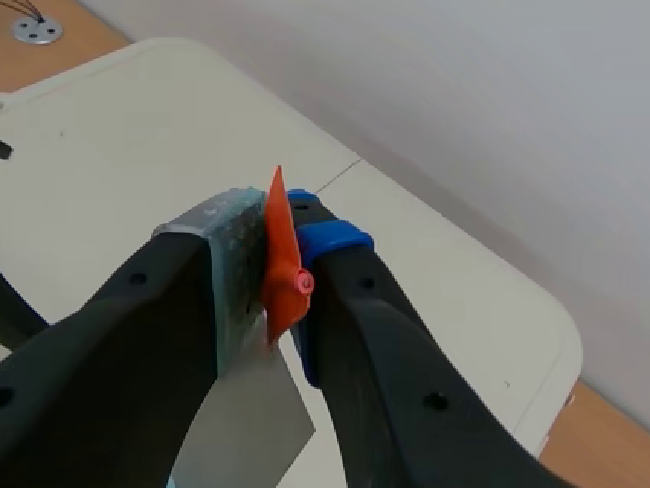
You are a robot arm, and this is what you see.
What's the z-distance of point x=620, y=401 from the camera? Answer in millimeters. 745 millimeters
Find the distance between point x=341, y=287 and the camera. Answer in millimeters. 93 millimeters
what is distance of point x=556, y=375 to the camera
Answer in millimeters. 490 millimeters
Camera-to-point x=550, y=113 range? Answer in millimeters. 588 millimeters
